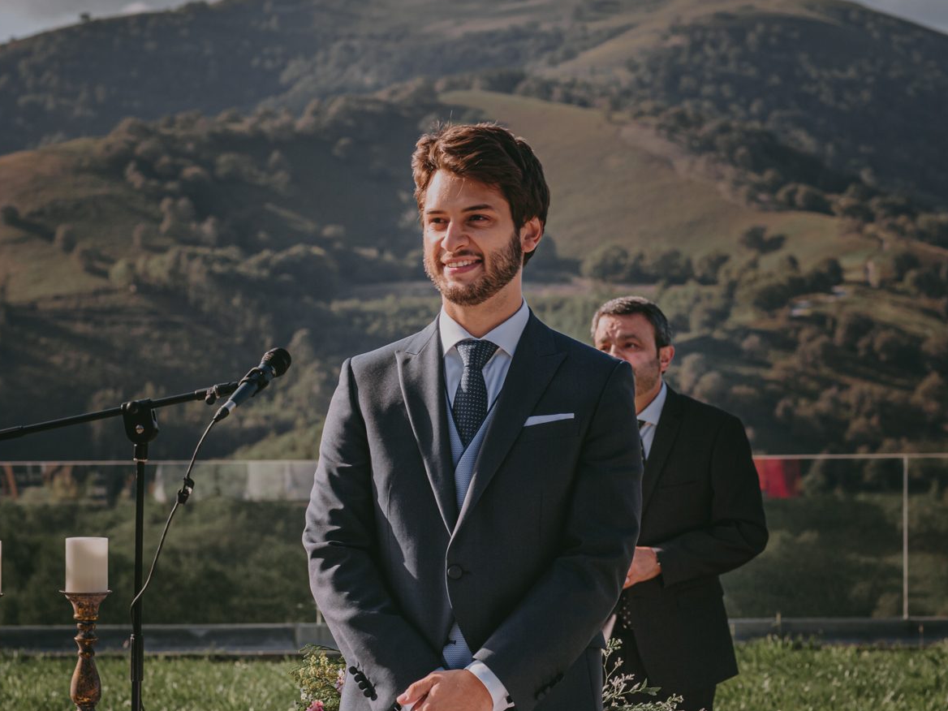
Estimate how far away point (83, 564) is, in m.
3.221
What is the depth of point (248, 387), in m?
3.387
